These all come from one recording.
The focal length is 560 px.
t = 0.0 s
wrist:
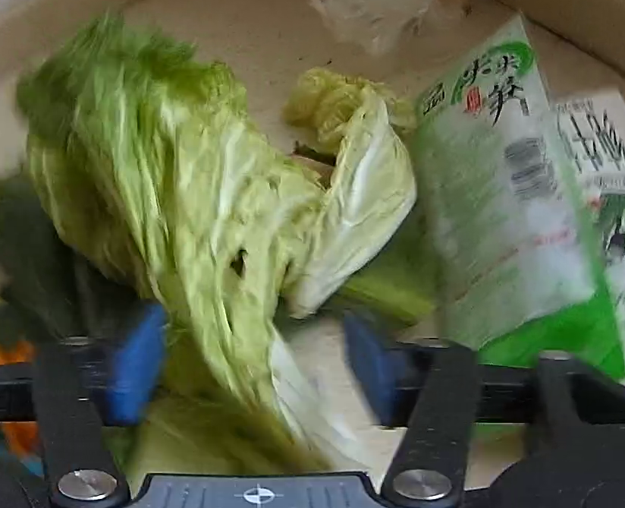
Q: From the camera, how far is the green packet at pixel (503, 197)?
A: roughly 0.189 metres
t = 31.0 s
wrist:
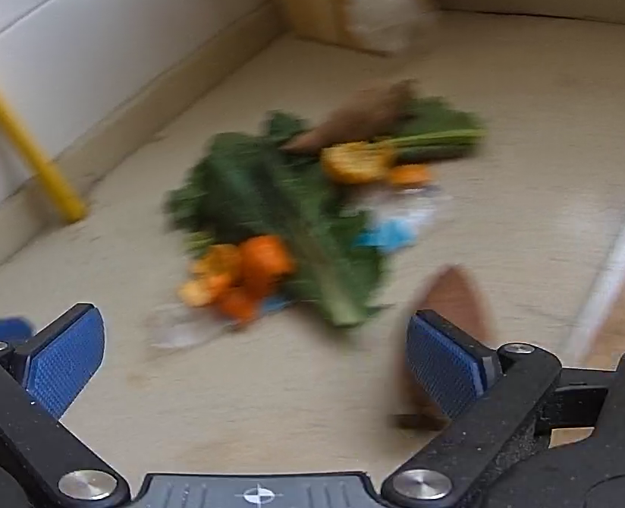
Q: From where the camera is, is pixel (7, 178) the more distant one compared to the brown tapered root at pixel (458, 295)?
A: yes
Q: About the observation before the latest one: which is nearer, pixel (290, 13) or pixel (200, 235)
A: pixel (200, 235)
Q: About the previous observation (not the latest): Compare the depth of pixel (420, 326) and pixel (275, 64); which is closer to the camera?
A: pixel (420, 326)
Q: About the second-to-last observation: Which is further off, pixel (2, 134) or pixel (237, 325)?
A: pixel (2, 134)
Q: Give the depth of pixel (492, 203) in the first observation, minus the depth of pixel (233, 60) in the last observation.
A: -0.369 metres
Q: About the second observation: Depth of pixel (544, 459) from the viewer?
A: roughly 0.063 metres
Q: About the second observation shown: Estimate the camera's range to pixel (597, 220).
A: roughly 0.271 metres
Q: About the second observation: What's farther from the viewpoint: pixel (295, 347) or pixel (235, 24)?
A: pixel (235, 24)
